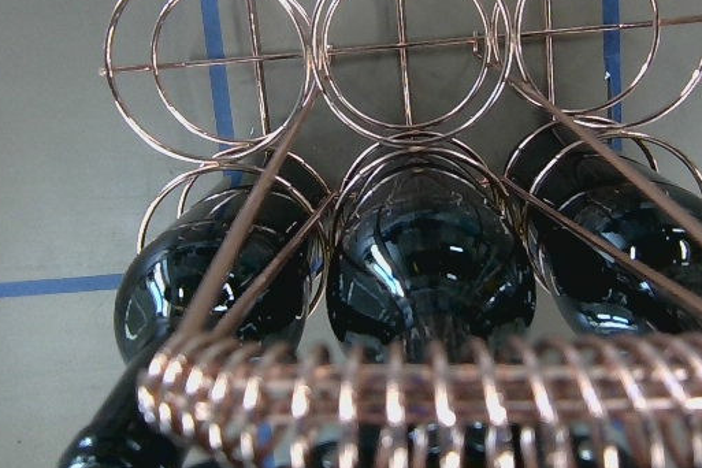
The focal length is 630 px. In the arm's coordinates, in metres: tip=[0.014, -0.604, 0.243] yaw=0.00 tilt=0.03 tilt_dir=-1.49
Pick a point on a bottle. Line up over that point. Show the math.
Bottle: pixel (601, 296)
Spot straight below the gripper: (417, 208)
Offset right in the picture ≈ 0.064 m
Offset up in the picture ≈ -0.002 m
Picture right, in the arm's axes = (cos(yaw), sin(yaw)) = (cos(0.00), sin(0.00)) = (1.000, 0.000)
Picture up, in the arm's axes = (-sin(yaw), cos(yaw)) = (0.000, 1.000)
Move = offset right · picture right + offset up · picture up = 0.064 · (1.000, 0.000) + (-0.002) · (0.000, 1.000) = (0.064, -0.002) m
Target = tip + move = (0.014, -0.604) + (0.064, -0.002) = (0.078, -0.606) m
Distance to move = √(0.064² + (-0.002)²) = 0.064 m
Lined up to begin with (within 0.02 m)? 0.064 ≥ 0.02, so no
